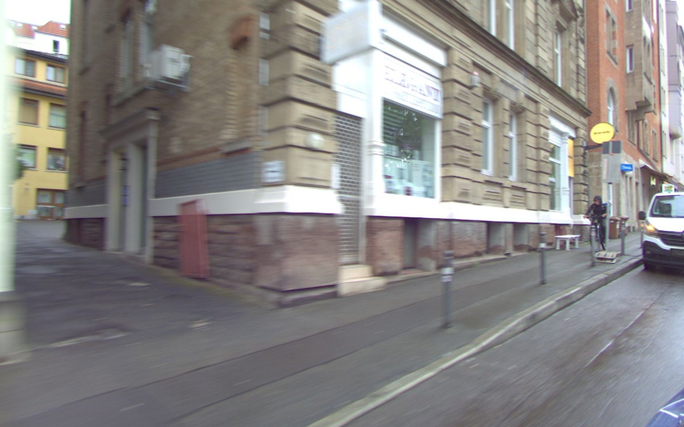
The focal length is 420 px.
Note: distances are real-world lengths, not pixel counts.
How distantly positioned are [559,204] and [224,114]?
12905 millimetres

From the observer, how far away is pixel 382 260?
7098 millimetres

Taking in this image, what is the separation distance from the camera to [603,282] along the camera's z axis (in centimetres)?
801

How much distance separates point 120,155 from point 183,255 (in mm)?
4995

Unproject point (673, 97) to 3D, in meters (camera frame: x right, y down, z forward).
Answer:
(28.32, -9.54, 35.69)

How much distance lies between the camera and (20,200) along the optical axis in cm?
2758

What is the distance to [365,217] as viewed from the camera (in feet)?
23.9

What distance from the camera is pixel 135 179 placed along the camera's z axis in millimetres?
9923

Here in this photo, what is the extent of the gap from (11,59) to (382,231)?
528 centimetres

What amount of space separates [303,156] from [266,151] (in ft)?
2.01

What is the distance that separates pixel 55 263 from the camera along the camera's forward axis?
8.54 metres

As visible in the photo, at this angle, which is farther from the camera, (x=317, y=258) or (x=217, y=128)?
(x=217, y=128)

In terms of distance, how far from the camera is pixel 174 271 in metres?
8.03

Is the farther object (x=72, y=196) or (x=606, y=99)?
(x=606, y=99)

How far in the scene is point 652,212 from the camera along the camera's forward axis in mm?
10691

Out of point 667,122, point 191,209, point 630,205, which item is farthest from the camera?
point 667,122

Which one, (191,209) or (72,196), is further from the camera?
(72,196)

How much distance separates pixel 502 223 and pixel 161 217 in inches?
325

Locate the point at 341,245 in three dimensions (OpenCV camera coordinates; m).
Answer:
(0.00, 0.53, 7.15)

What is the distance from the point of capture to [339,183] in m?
7.13

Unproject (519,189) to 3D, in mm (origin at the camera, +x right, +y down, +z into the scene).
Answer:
(5004, -651, 11778)

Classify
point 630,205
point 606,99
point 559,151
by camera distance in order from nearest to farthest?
1. point 559,151
2. point 606,99
3. point 630,205

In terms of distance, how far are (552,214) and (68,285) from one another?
12779 millimetres
